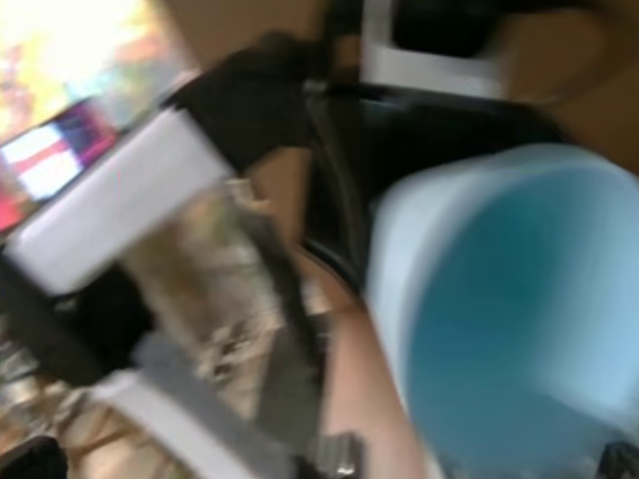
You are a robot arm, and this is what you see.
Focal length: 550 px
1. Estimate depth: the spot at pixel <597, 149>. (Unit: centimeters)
roughly 79.9 centimeters
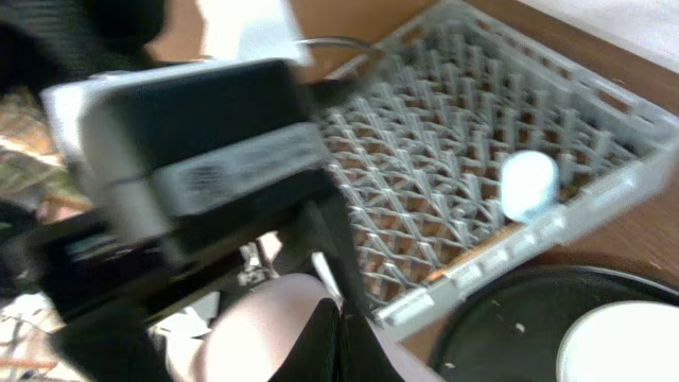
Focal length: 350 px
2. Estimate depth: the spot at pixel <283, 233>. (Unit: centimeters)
roughly 15.8 centimeters
